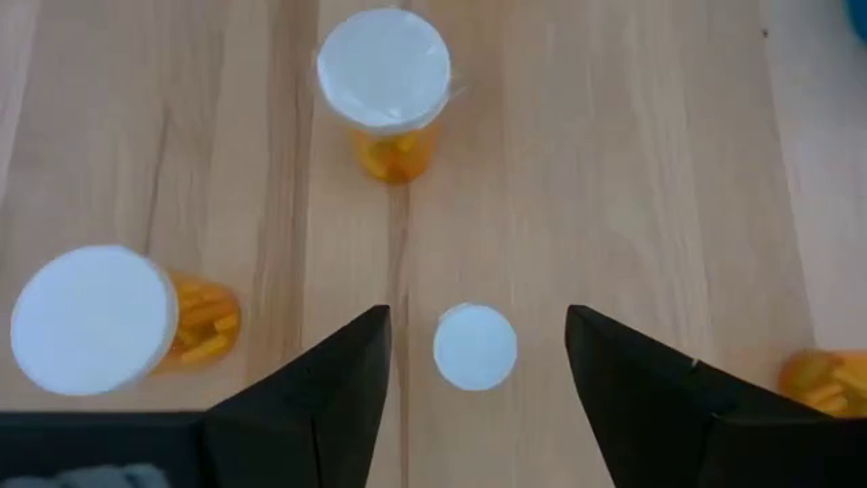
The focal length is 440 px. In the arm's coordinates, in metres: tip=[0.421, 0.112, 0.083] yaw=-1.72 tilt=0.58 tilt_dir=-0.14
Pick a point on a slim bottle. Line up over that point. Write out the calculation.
Slim bottle: at (476, 347)
Spot straight below the gripper: (470, 325)
Error right in the picture: about 0.002 m
Error up in the picture: about -0.007 m
Picture right, in the arm's axes = (cos(yaw), sin(yaw)) = (cos(-1.72), sin(-1.72)) = (-0.149, -0.989)
Picture up, in the arm's axes = (-sin(yaw), cos(yaw)) = (0.989, -0.149)
Move = error right * picture right + error up * picture up = 0.002 * (-0.149, -0.989) + (-0.007) * (0.989, -0.149) = (-0.007, -0.001) m
Target = tip + move = (0.421, 0.112) + (-0.007, -0.001) = (0.414, 0.111) m
Length of the move = sqrt((-0.007)^2 + (-0.001)^2) = 0.007 m
Lined up already (within 0.02 m)? 0.007 < 0.02, so yes
